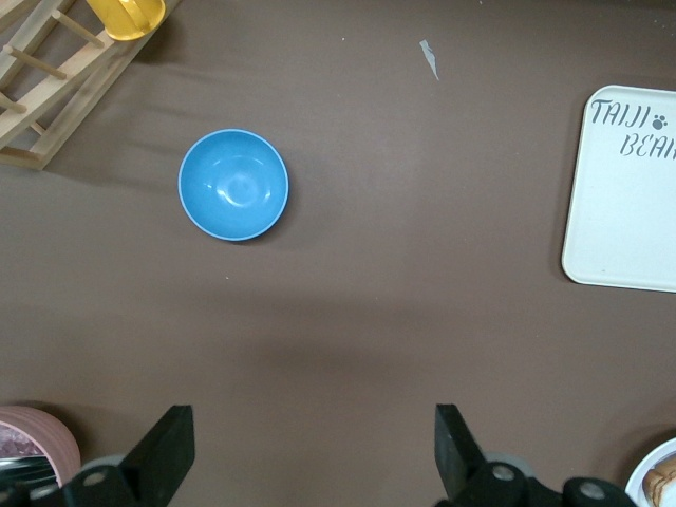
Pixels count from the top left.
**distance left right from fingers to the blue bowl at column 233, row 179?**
13.1 centimetres left

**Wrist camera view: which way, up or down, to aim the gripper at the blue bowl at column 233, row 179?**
up

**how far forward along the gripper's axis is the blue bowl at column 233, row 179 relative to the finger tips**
38.2 centimetres

